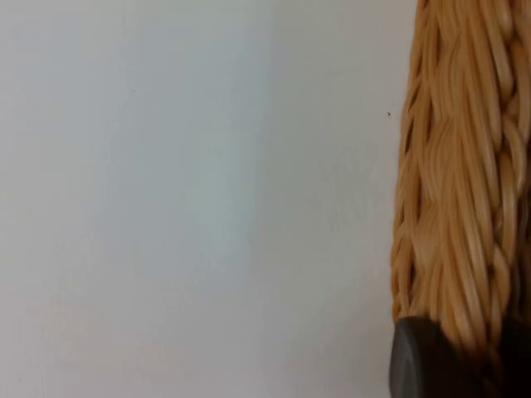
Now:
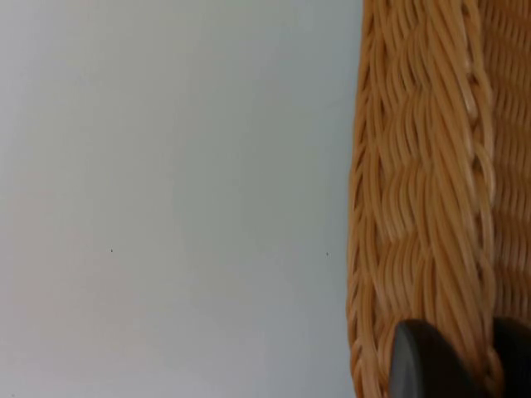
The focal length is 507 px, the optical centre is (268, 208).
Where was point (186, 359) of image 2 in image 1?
[145, 352]
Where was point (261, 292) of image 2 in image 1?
[267, 211]
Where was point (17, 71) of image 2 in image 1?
out of view
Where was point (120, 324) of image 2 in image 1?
[6, 321]
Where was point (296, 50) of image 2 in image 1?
out of view
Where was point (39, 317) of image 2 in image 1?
out of view
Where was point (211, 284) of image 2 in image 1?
[168, 218]
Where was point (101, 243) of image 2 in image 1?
out of view
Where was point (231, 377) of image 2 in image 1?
[236, 363]
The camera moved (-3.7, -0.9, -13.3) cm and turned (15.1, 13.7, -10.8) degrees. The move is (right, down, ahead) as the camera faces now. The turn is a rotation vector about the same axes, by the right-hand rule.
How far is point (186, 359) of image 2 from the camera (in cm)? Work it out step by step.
Same point in image 1: (145, 352)
Lens distortion: small
Without the rotation = (145, 352) rotated by (-15.1, -13.7, 10.8) degrees = (-66, 491)
Parallax in x = -66 - 186 = -252 px
Pixels from centre = -66 - 268 = -334 px
Depth = (focal length × move right - pixels from centre × move ahead) / parallax = (507 × (-3.7) - (-334) × (-13.3)) / (-252) = (-1875.9 - 4442.2) / (-252) = -6318.1 / (-252) = 25.1 cm
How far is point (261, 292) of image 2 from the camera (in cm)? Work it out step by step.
Same point in image 1: (267, 211)
Lens distortion: small
Without the rotation = (267, 211) rotated by (-15.1, -13.7, 10.8) degrees = (127, 338)
Parallax in x = 127 - 261 = -134 px
Pixels from centre = 127 - 268 = -141 px
Depth = (focal length × move right - pixels from centre × move ahead) / parallax = (507 × (-3.7) - (-141) × (-13.3)) / (-134) = (-1875.9 - 1875.3) / (-134) = -3751.2 / (-134) = 28.0 cm
